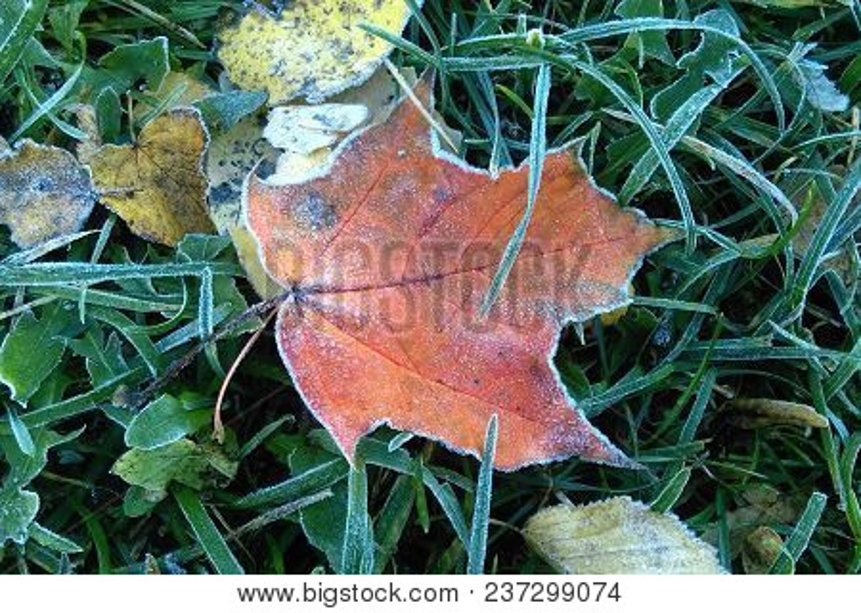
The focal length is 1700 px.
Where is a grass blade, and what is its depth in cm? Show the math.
Position in the image: (483, 504)
Endpoints: (473, 573), (494, 414)
Size in the image = √((494 − 473)² + (573 − 414)²) = 160 px
Physical size ≈ 3.8 cm
Depth = focal length × physical size / size in the image = 1700 × 3.8 / 160 = 40.4 cm
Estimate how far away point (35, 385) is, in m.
0.411
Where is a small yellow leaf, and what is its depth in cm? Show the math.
Position in the image: (617, 541)
Endpoints: (523, 529), (716, 556)
Size in the image = √((716 − 523)² + (556 − 529)²) = 195 px
Physical size ≈ 4.7 cm
Depth = focal length × physical size / size in the image = 1700 × 4.7 / 195 = 41.0 cm
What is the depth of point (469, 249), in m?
0.402
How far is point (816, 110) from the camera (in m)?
0.435
